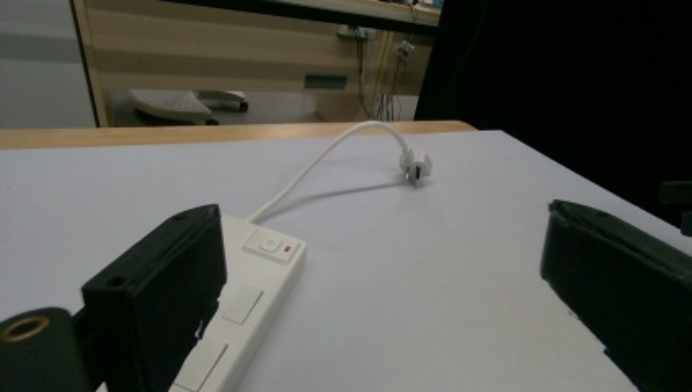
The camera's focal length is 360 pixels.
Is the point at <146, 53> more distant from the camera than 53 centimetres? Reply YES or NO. YES
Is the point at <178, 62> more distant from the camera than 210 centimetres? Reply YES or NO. NO
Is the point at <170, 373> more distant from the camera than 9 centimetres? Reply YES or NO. NO
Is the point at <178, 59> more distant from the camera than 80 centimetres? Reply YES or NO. YES
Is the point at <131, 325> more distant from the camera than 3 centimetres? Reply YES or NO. YES
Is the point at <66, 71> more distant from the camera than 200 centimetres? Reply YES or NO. NO
